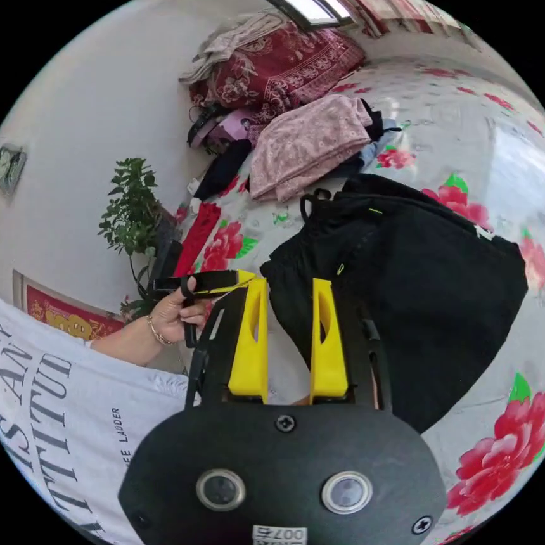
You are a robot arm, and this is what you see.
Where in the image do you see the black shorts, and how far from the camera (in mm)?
column 403, row 280, 179 millimetres
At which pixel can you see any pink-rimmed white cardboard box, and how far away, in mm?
No pink-rimmed white cardboard box in view
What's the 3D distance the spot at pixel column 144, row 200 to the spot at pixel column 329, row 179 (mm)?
~724 millimetres
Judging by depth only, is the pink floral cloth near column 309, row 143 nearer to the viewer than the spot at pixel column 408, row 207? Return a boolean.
False
